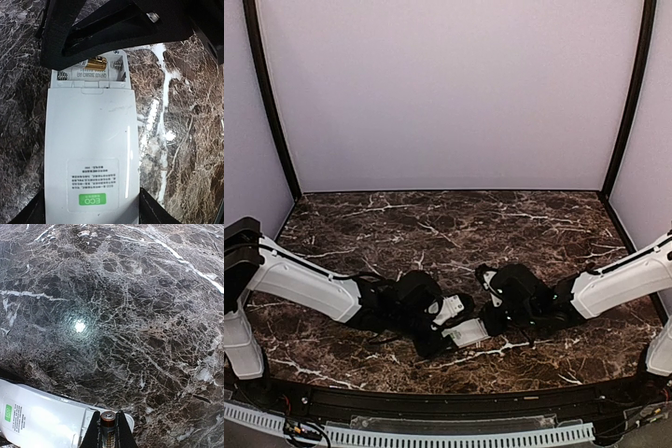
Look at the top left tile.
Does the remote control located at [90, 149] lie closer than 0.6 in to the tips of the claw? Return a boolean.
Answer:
false
